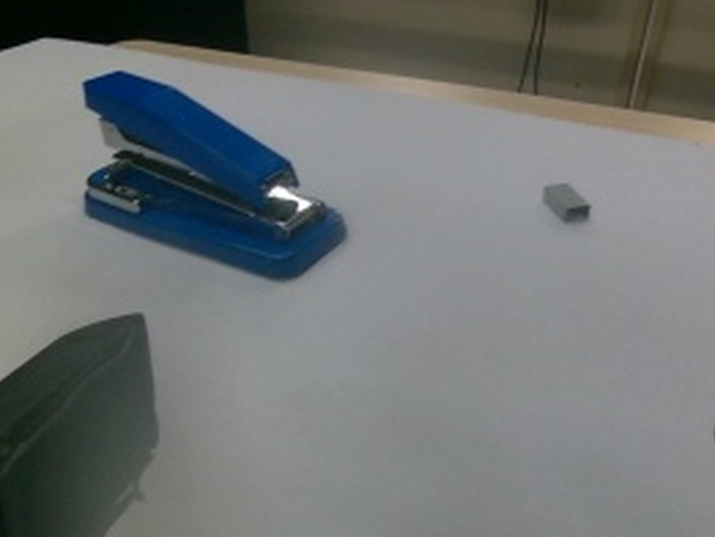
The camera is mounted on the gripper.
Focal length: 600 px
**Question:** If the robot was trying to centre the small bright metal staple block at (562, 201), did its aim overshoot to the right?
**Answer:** No.

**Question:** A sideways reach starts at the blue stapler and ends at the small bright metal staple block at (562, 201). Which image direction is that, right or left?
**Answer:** Right.

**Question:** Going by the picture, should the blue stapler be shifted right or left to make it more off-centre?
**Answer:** Left.

